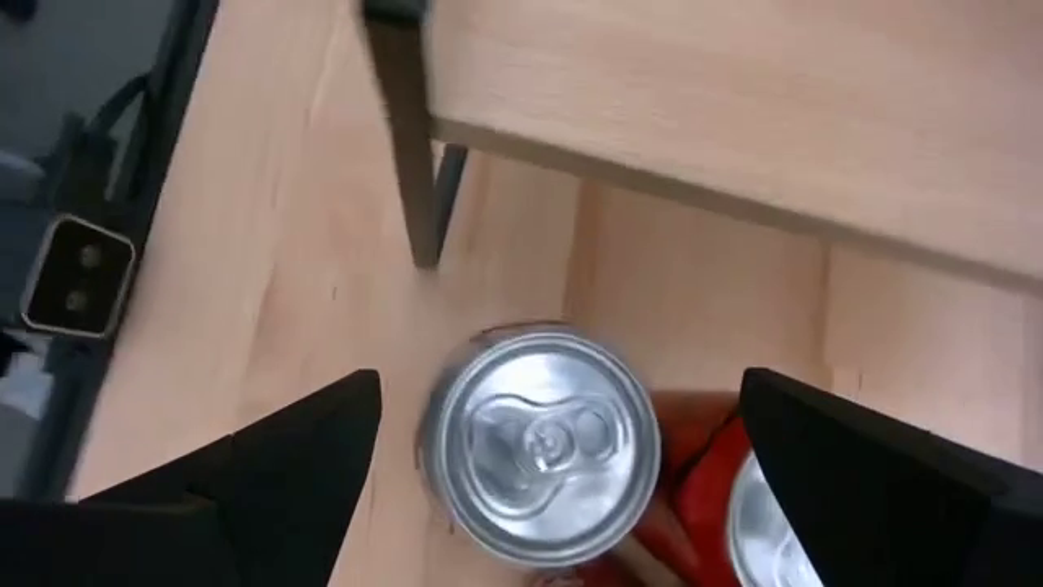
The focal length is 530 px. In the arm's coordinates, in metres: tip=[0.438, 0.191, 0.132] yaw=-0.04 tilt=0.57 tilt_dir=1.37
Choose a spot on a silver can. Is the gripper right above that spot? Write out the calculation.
Silver can: pixel (541, 429)
Spot straight below the gripper: (551, 387)
Offset right in the image ≈ -0.003 m
Offset up in the image ≈ -0.010 m
Image right, in the arm's axes = (cos(yaw), sin(yaw)) = (cos(-0.04), sin(-0.04)) = (0.999, -0.040)
Image up, in the arm's axes = (-sin(yaw), cos(yaw)) = (0.040, 0.999)
Move = offset right × image right + offset up × image up = -0.003 × (0.999, -0.040) + (-0.010) × (0.040, 0.999) = (-0.003, -0.010) m
Target = tip + move = (0.438, 0.191) + (-0.003, -0.010) = (0.435, 0.181) m
Length of the move = √((-0.003)² + (-0.010)²) = 0.010 m
Lined up (within 0.02 m)? 0.010 < 0.02, so yes
